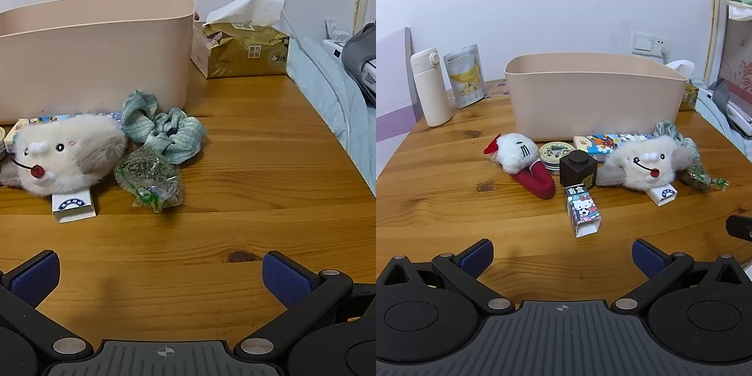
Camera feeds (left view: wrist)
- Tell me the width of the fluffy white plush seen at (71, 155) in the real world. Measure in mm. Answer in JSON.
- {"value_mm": 58}
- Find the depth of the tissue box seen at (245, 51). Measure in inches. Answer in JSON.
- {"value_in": 16.5}
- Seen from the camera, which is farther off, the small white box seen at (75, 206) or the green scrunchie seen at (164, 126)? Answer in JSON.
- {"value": "green scrunchie"}
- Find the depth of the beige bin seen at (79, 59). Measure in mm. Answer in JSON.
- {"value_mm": 289}
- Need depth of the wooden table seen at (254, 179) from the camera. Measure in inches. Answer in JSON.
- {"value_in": 11.0}
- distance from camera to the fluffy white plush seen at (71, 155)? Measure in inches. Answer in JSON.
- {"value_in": 9.2}
